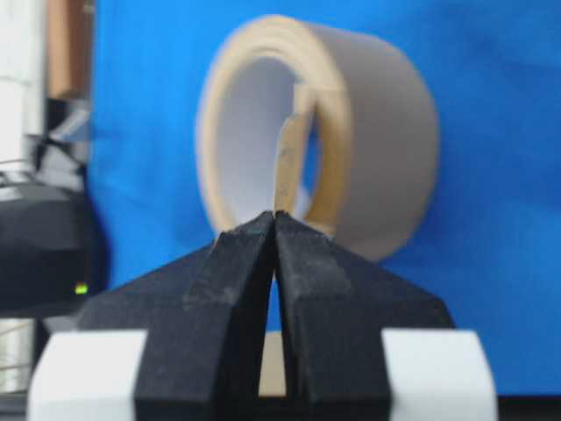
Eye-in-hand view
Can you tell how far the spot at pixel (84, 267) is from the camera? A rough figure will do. 52 centimeters
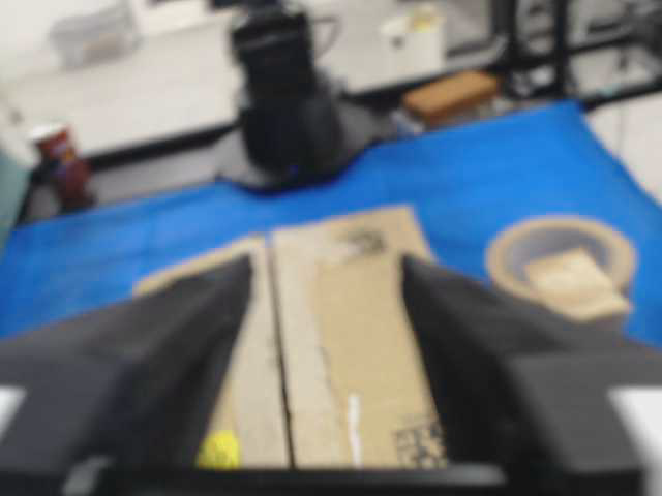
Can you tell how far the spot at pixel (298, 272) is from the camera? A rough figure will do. 44 centimeters
